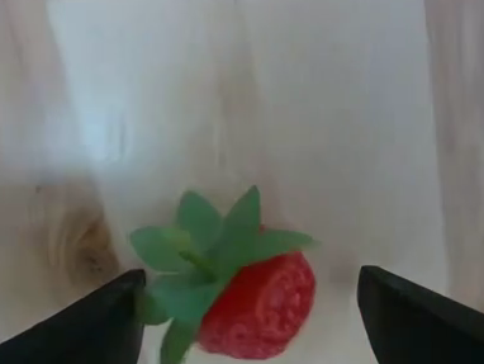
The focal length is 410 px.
**depth from camera for the strawberry at pixel x=238, y=293
A rough figure will do.**
about 10 cm

